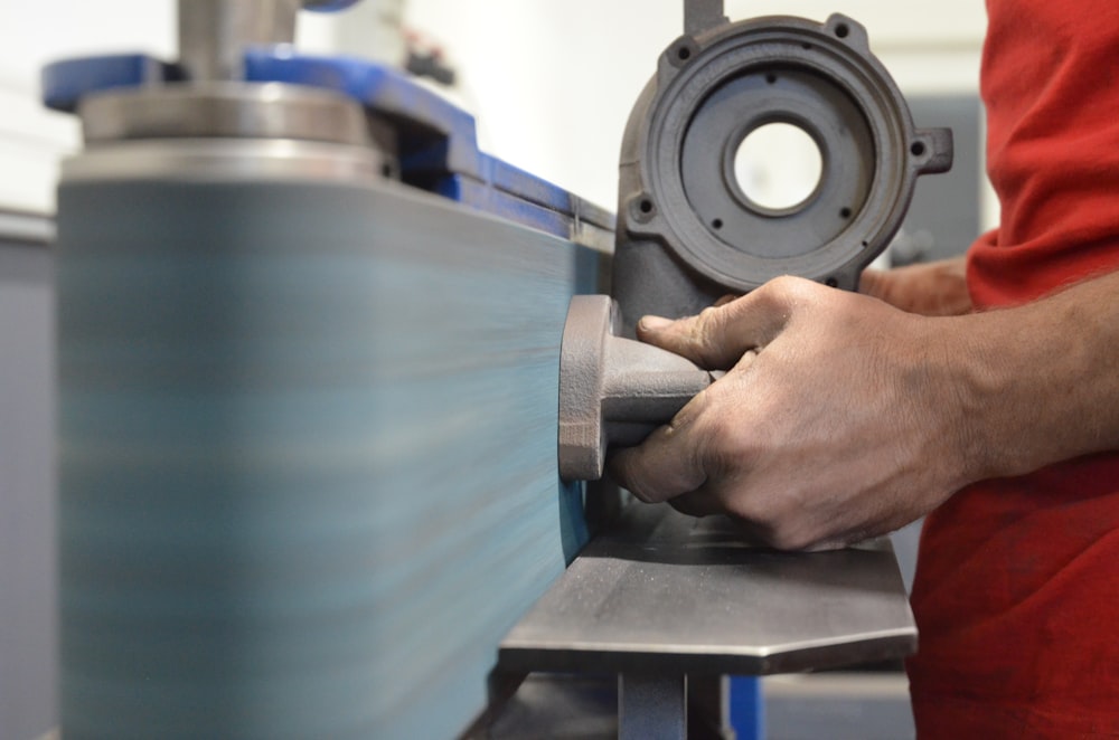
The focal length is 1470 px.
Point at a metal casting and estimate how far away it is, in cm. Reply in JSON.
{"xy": [613, 387], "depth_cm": 54.5}
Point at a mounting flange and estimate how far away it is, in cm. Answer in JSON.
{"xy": [705, 138], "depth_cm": 62.1}
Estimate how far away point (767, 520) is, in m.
0.545
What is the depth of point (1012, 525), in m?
0.622
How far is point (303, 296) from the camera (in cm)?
39.7
